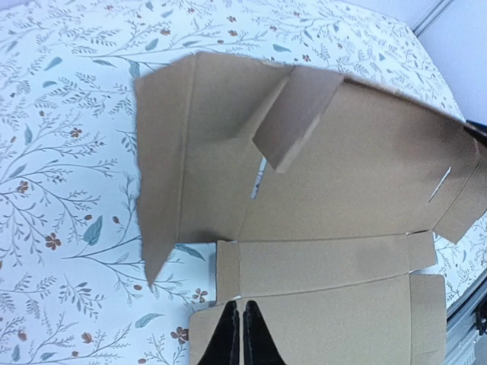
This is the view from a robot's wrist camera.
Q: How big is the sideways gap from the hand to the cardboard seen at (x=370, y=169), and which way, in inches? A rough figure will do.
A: 5 in to the right
